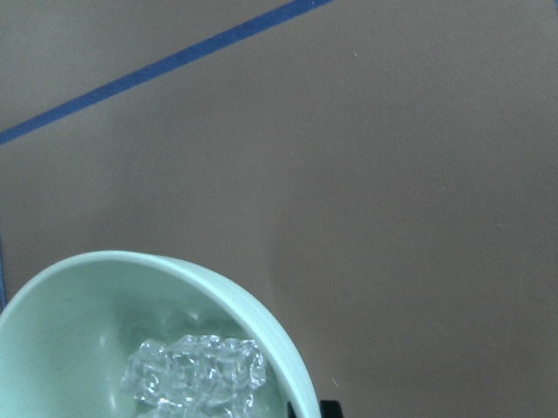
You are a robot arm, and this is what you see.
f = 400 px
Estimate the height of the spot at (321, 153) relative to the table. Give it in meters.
About 0.00m
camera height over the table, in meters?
About 0.22m
